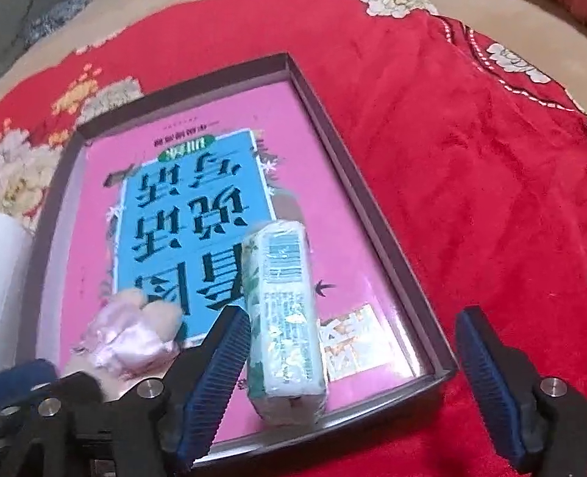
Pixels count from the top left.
Question: Relative to the camera, is the shallow tray at (393, 247) nearer than the tissue pack at (284, 315)?
Answer: No.

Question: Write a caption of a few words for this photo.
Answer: Robot gripper over a pink-lined tray

Question: Estimate the extra distance from the camera to the spot at (130, 139) compared with the spot at (220, 233). Give it in cm. Number only.
Answer: 8.9

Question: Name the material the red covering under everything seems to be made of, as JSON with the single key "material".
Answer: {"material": "fabric"}

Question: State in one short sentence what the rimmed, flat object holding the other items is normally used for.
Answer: It is normally used for holding or carrying small items.

Question: Between the spot at (341, 389) and the spot at (288, 19), how much farther out is the latter (cm)? Number only.
Answer: 28.7

